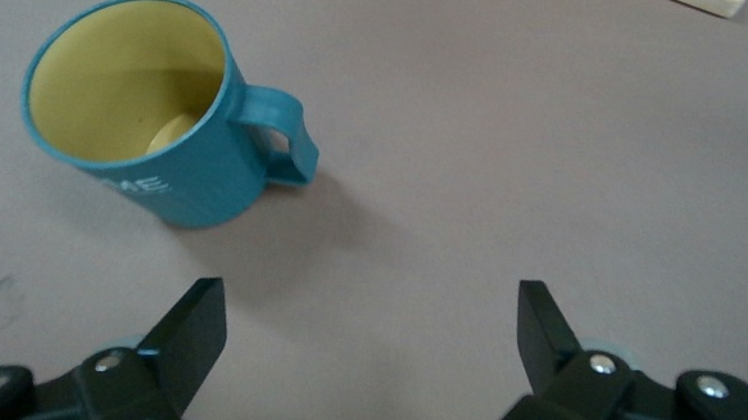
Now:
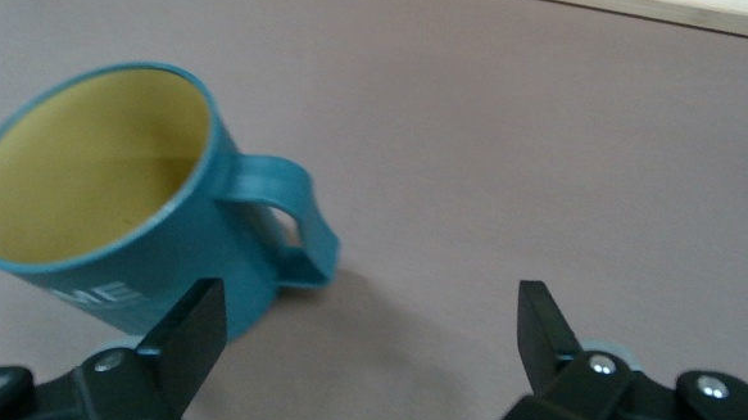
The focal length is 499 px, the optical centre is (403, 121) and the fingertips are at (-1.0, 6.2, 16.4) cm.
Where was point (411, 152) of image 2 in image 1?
[384, 78]
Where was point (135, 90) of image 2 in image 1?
[151, 17]
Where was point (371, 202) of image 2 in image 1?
[346, 119]
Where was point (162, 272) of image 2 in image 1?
[185, 172]
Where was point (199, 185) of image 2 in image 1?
[216, 111]
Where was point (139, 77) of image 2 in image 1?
[155, 7]
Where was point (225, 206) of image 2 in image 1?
[233, 125]
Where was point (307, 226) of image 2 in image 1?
[296, 143]
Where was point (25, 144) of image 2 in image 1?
[62, 58]
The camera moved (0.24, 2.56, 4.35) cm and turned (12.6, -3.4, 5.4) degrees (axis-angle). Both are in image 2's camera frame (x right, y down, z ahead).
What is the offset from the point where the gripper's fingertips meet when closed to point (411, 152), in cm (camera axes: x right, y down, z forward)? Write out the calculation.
In image 1: (384, 78)
Lens distortion: small
Corrected for the turn = (384, 78) rotated by (-12.6, 3.4, -5.4) degrees = (415, 189)
Disparity in y = 189 - 152 = 37 px
Pixels from centre = 189 - 121 = 68 px
Depth = (focal length · move down - pixels from centre · move ahead) / disparity = (499 · 2.56 - 68 · 4.35) / 37 = (1277.44 - 295.8) / 37 = 981.64 / 37 = 26.5 cm
Right of the camera = (x - centre x) · depth / focal length = (411 - 403) · 26.5 / 499 = 0.4 cm
Down from the camera = (y - centre y) · depth / focal length = (152 - 121) · 26.5 / 499 = 1.6 cm
Offset = (right, down, depth) - fingertips = (0.4, 1.6, 26.5) - (-1.0, 6.2, 16.4) = (1.4, -4.6, 10.1) cm
Between the fingers? no
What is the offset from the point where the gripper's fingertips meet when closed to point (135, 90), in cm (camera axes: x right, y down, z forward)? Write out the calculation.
In image 1: (151, 17)
Lens distortion: small
Corrected for the turn = (151, 17) rotated by (-12.6, 3.4, -5.4) degrees = (188, 151)
Disparity in y = 151 - 90 = 61 px
Pixels from centre = 151 - 121 = 30 px
Depth = (focal length · move down - pixels from centre · move ahead) / disparity = (499 · 2.56 - 30 · 4.35) / 61 = (1277.44 - 130.5) / 61 = 1146.94 / 61 = 18.8 cm
Right of the camera = (x - centre x) · depth / focal length = (135 - 403) · 18.8 / 499 = -10.1 cm
Down from the camera = (y - centre y) · depth / focal length = (90 - 121) · 18.8 / 499 = -1.2 cm
Offset = (right, down, depth) - fingertips = (-10.1, -1.2, 18.8) - (-1.0, 6.2, 16.4) = (-9.1, -7.4, 2.4) cm
Between the fingers? no
